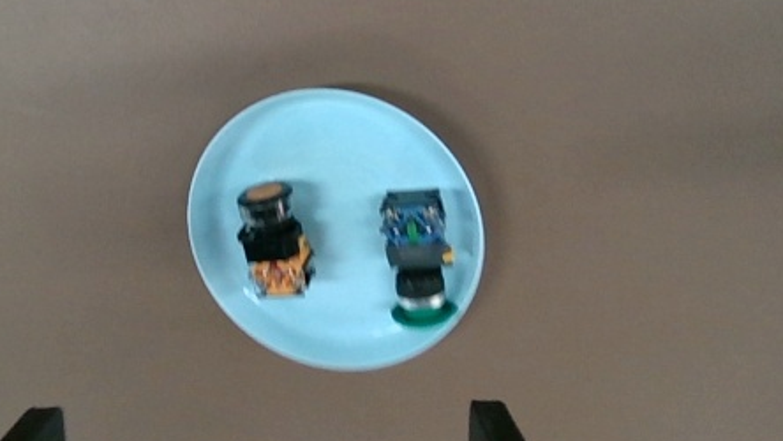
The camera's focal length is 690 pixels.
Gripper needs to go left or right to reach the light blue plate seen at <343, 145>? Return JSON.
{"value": "right"}
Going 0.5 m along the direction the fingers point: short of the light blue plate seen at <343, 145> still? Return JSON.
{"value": false}
